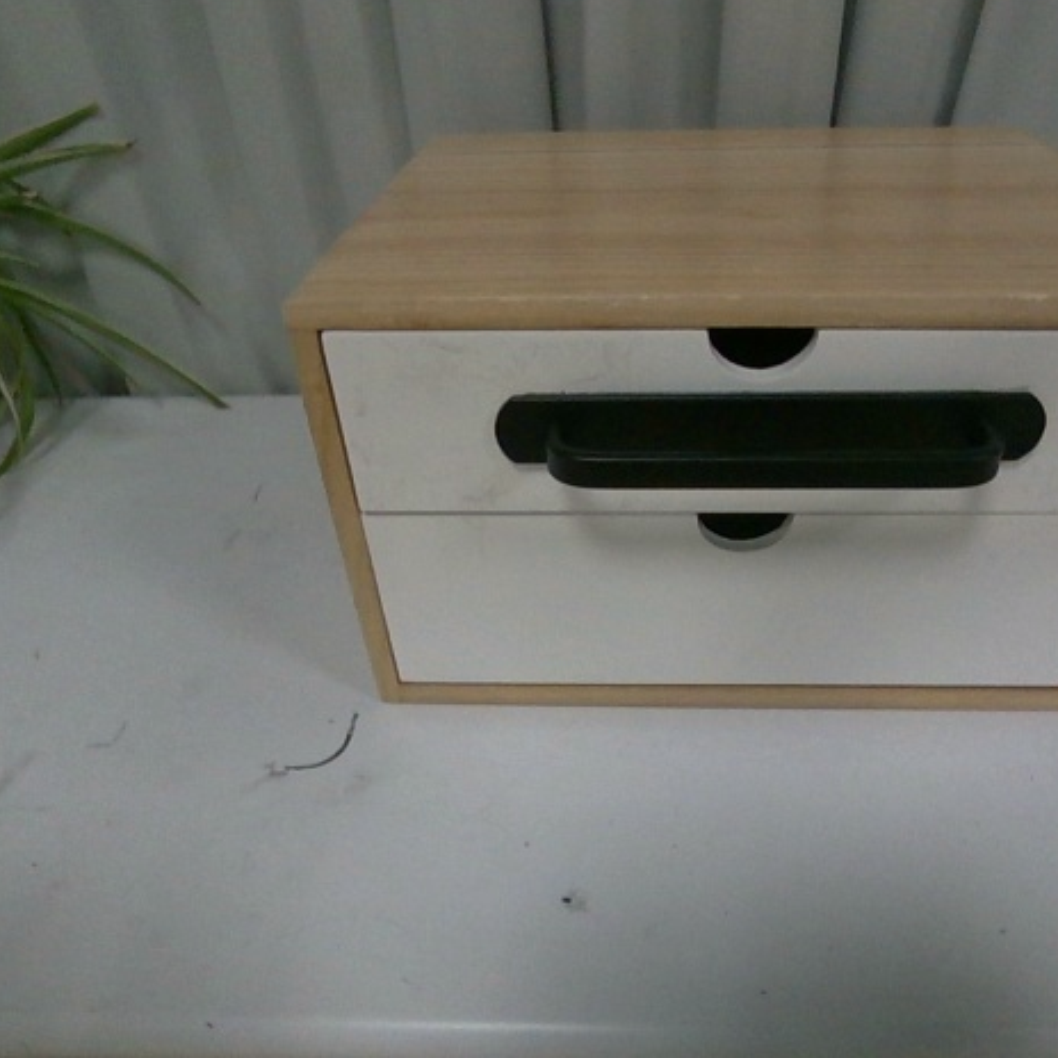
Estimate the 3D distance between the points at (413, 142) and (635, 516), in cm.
34.6
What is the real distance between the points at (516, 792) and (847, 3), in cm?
46.7
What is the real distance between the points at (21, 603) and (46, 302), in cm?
23.6
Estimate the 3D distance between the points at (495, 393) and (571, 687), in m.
0.158
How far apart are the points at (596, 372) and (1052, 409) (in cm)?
16.8
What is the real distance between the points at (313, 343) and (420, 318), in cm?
4.2
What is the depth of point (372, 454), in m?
0.351
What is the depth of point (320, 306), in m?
0.323
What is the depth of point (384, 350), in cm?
32.8
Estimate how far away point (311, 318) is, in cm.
32.3
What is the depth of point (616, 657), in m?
0.381
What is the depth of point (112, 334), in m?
0.647
